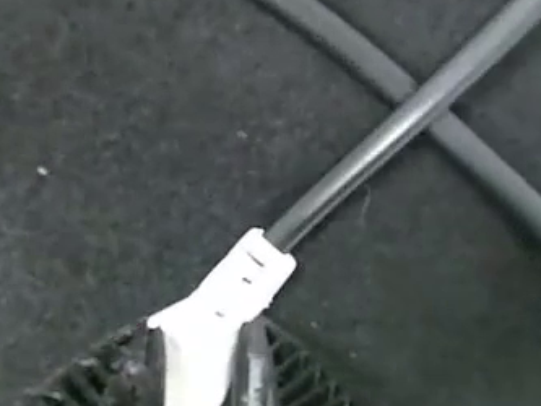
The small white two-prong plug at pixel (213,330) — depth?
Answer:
12.0 centimeters
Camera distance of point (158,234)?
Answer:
11.8 centimeters
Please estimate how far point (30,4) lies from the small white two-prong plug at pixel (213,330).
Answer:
5.8 centimeters
